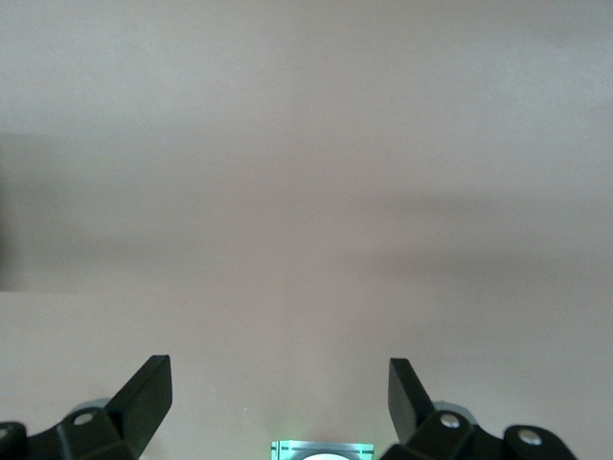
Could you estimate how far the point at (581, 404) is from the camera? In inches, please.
It's about 26 inches away.
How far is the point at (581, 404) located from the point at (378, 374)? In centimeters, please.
roughly 37 centimeters
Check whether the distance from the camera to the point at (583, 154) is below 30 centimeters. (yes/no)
No.
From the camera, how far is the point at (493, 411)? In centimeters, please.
Depth: 66 centimeters.
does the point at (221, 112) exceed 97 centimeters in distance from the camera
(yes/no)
No.
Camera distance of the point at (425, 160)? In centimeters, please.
I'd estimate 54 centimeters.
